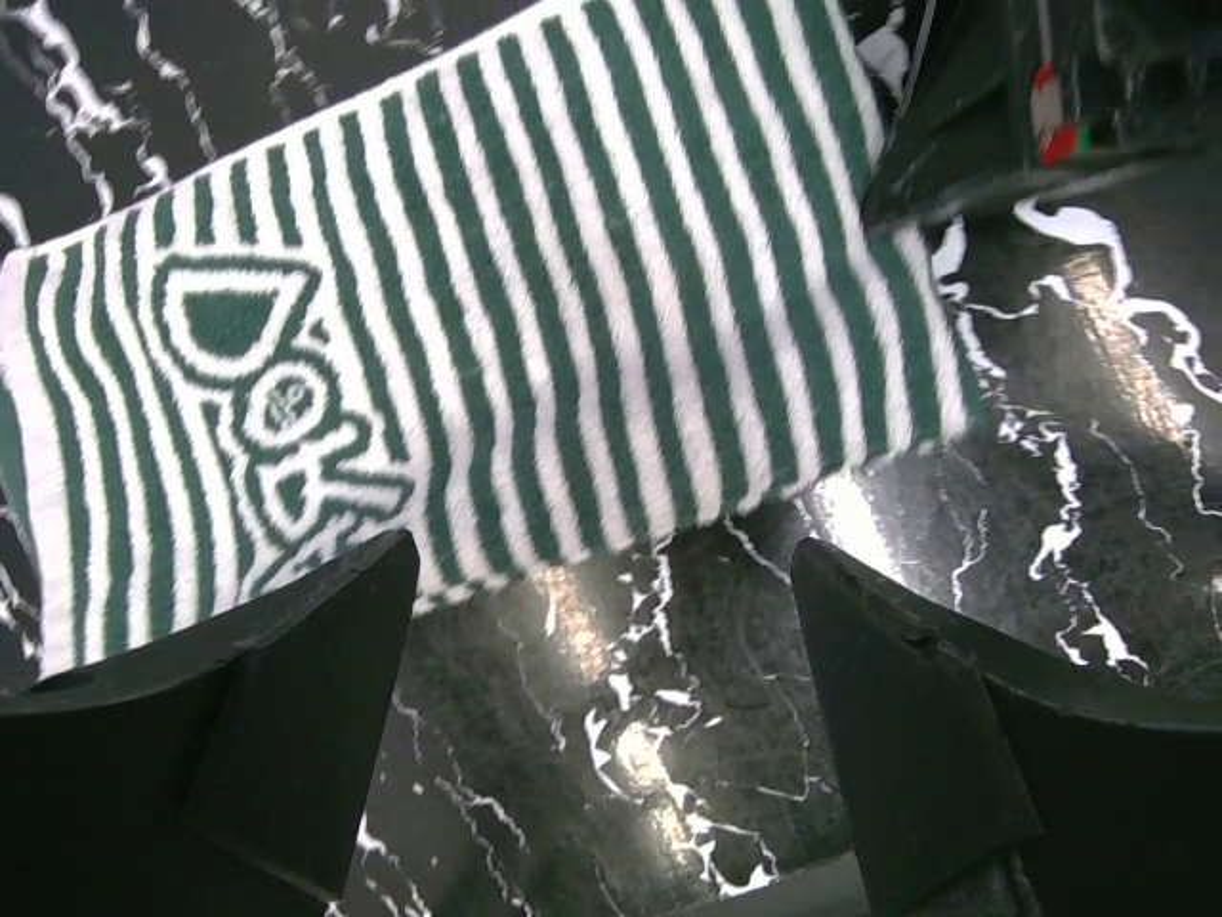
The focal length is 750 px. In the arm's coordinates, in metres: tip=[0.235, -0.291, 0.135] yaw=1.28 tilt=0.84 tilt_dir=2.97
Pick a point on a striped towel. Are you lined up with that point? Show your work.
Striped towel: pixel (545, 304)
Spot straight below the gripper: (652, 507)
Error right in the image ≈ -0.040 m
Error up in the image ≈ 0.074 m
Image right, in the arm's axes = (cos(yaw), sin(yaw)) = (cos(1.28), sin(1.28)) = (0.287, 0.958)
Image up, in the arm's axes = (-sin(yaw), cos(yaw)) = (-0.958, 0.287)
Move = error right × image right + error up × image up = -0.040 × (0.287, 0.958) + 0.074 × (-0.958, 0.287) = (-0.082, -0.017) m
New position = tip + move = (0.235, -0.291) + (-0.082, -0.017) = (0.153, -0.308) m
Distance to move = √((-0.082)² + (-0.017)²) = 0.084 m
Lined up (within 0.02 m)? 0.084 ≥ 0.02, so no
